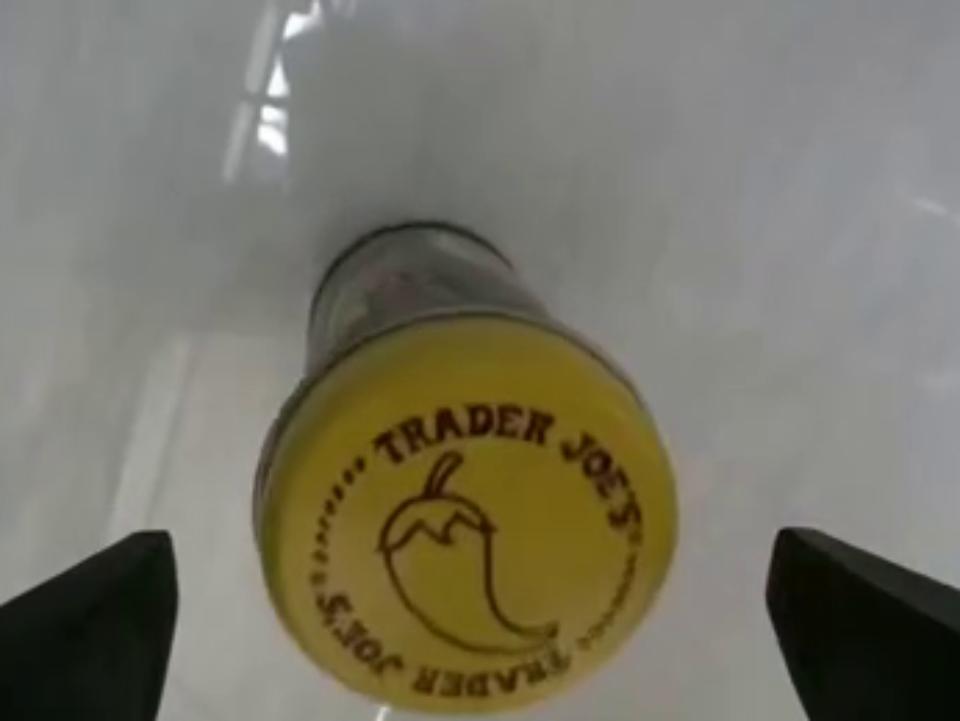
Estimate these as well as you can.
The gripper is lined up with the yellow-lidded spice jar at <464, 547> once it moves 0.2 in left and 0.4 in up.
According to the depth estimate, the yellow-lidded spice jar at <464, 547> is 3.8 in from the camera.
